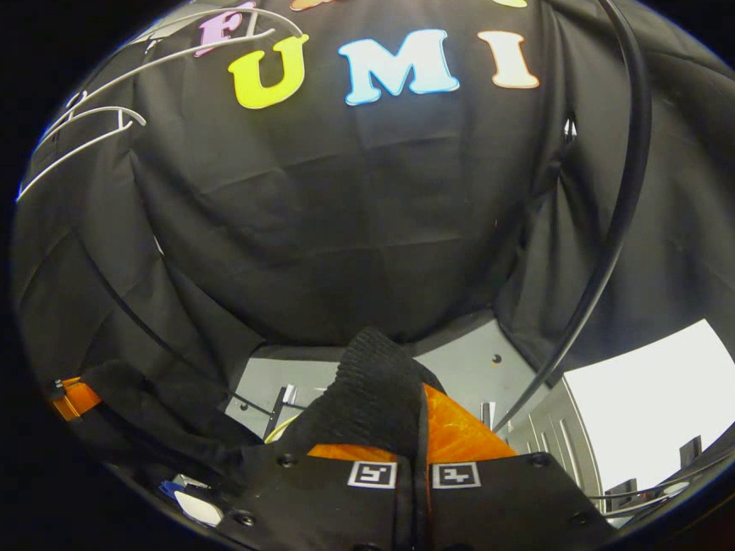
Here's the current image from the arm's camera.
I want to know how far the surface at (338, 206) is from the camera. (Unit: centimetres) 79.6
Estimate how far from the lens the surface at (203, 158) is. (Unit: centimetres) 70.9
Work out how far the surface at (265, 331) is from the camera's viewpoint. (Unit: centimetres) 110.3
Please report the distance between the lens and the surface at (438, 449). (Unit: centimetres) 7.5
